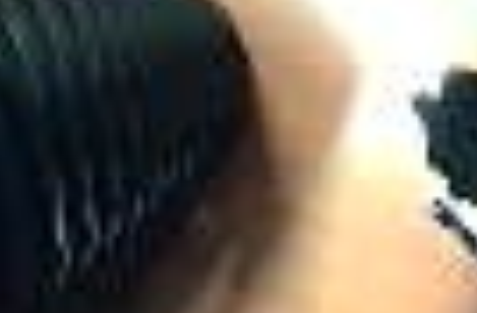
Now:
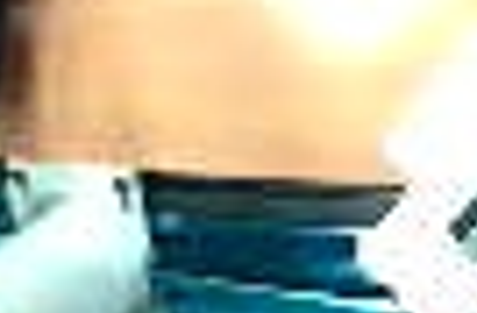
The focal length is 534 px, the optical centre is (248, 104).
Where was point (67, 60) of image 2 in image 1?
out of view
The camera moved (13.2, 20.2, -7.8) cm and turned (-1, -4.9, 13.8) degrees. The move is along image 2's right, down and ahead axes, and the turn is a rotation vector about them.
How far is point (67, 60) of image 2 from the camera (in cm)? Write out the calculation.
Same point in image 1: out of view, so can't triangulate
Estimated depth ~ 32.3 cm
